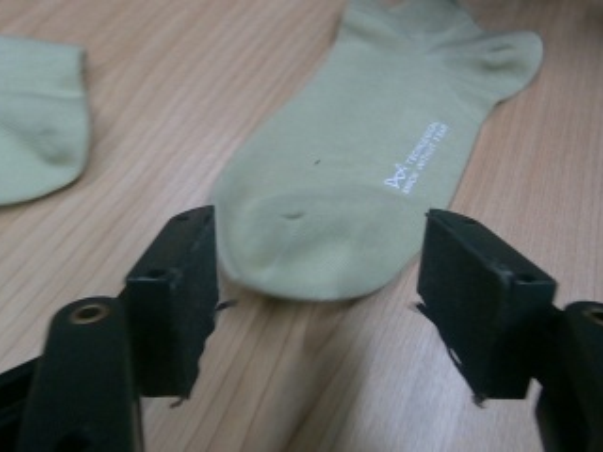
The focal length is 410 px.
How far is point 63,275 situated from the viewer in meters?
0.129

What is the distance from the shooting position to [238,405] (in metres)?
0.115

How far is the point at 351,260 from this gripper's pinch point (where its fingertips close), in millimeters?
27

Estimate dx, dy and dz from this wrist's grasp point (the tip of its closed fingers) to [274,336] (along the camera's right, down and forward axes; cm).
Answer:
(-1.3, 2.7, 1.2)

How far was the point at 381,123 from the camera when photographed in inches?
6.91

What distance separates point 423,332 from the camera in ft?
0.433

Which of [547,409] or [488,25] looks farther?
[488,25]

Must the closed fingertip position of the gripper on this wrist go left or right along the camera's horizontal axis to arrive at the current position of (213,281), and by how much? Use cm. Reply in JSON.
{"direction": "left", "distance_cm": 2.5}

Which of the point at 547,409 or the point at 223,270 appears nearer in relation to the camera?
the point at 547,409

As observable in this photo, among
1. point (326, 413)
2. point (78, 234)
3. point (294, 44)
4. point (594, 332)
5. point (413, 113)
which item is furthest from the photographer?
point (294, 44)

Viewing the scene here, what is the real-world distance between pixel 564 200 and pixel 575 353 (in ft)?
0.412

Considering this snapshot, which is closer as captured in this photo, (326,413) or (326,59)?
(326,413)

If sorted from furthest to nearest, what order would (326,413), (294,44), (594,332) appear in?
(294,44) → (326,413) → (594,332)

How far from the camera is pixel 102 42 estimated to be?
19.0 centimetres

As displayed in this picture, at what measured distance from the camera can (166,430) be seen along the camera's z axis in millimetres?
110

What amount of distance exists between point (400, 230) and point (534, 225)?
0.179 ft

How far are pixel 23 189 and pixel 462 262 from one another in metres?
0.146

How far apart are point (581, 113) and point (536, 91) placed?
22mm

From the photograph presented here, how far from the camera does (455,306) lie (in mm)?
88

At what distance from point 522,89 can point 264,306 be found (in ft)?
0.542

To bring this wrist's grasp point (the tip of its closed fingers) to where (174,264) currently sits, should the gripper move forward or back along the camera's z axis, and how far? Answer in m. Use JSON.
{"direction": "back", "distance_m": 0.040}

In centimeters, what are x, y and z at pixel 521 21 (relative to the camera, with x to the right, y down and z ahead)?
(12.1, -11.4, 23.1)

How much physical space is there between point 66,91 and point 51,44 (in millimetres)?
29

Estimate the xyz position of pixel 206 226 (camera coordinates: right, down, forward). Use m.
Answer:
(-0.021, 0.000, 0.090)

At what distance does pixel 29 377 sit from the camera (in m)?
0.065

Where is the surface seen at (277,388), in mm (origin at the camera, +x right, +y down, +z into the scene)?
(-7, 47, 118)

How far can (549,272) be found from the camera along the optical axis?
0.487 feet
